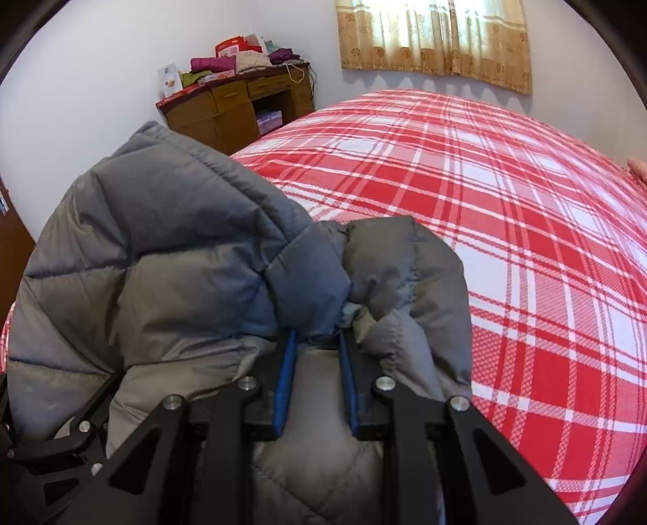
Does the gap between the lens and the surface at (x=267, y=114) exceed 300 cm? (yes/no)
No.

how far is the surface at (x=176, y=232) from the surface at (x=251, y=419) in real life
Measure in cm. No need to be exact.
8

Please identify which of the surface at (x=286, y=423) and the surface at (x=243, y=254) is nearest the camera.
surface at (x=286, y=423)

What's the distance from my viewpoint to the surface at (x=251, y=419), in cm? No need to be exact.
6

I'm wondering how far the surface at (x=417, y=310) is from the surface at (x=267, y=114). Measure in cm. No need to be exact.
197

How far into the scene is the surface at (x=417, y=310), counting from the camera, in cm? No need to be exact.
10

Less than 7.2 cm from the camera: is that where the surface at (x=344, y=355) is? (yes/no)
No.

